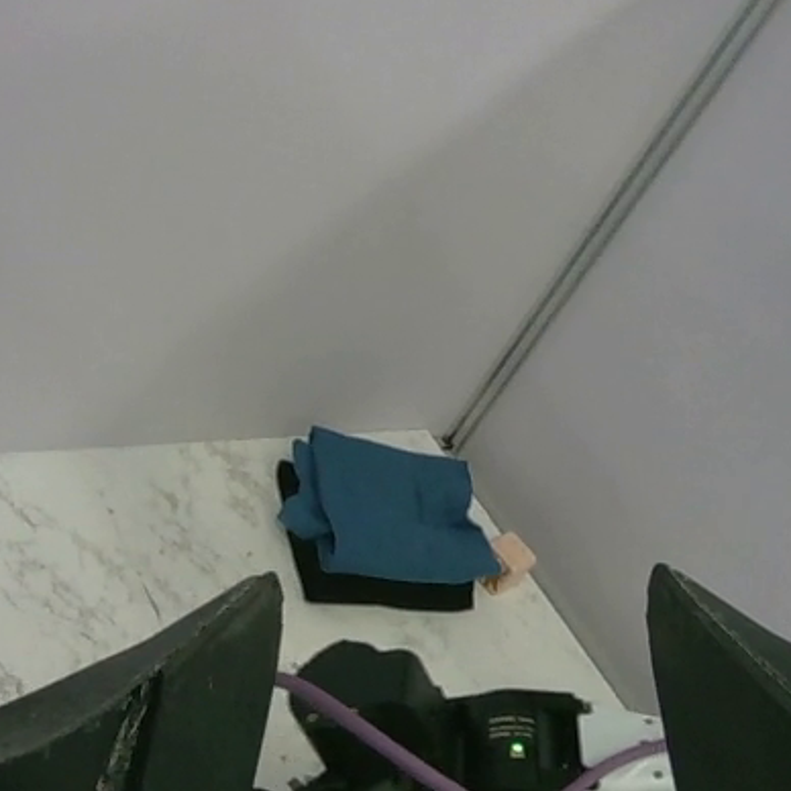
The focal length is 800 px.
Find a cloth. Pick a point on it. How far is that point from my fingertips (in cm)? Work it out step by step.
Where the fingertips would meet: pixel (459, 580), depth ~ 14.9 cm
Cloth: pixel (382, 508), depth ~ 94.7 cm
Forward = object depth - fingertip depth = 94.7 - 14.9 = 79.8 cm
Right of the fingertips ~ -10.0 cm
Down from the fingertips ~ 1.5 cm
Straight-line distance = sqrt(forward**2 + right**2 + down**2) = sqrt(79.8**2 + (-10.0)**2 + 1.5**2) = 80.4 cm
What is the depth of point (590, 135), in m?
0.93
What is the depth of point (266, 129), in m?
0.69
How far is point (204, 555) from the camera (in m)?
0.85
